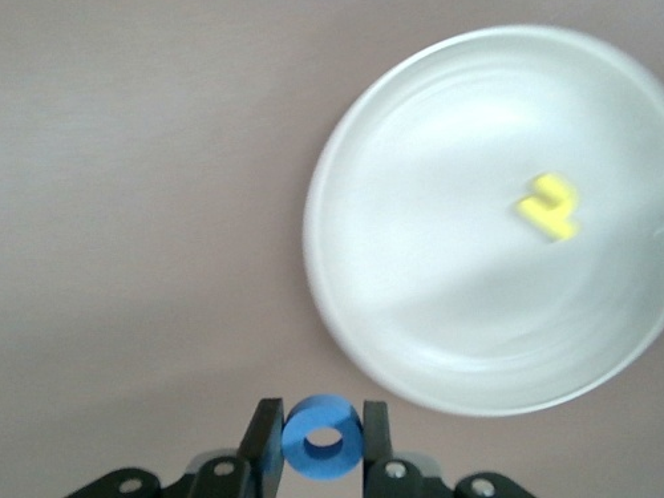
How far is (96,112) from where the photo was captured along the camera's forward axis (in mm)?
273

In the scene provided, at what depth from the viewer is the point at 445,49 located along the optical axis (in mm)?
238

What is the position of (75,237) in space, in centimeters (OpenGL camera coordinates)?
(-14.1, 0.7, -28.9)

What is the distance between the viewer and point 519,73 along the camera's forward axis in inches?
9.78

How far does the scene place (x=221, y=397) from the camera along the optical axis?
30.8 centimetres

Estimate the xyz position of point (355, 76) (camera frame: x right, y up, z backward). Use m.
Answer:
(0.012, 0.089, -0.264)

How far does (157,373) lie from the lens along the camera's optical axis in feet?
1.004

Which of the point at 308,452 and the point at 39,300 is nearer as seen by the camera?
the point at 308,452

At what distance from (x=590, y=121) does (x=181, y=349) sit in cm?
25.6

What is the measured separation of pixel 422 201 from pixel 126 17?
0.582 feet

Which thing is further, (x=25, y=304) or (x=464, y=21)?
(x=25, y=304)

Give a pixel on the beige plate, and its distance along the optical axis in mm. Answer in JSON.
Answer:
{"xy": [437, 324], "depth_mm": 286}

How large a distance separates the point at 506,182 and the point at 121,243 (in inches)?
8.35

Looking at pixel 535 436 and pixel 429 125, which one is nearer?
pixel 429 125

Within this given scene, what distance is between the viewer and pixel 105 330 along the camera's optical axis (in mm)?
301

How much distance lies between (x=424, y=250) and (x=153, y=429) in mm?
194

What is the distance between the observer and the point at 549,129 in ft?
0.849

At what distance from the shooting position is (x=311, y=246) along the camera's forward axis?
25.7 centimetres
